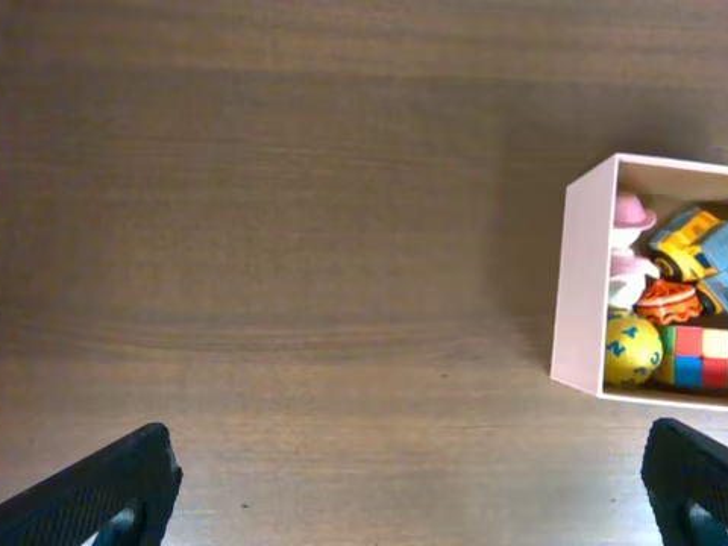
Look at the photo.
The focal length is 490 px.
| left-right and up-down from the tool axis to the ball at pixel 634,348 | Right by 181mm; down by 161mm |
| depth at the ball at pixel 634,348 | 406mm |
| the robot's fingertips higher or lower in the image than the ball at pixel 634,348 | Lower |
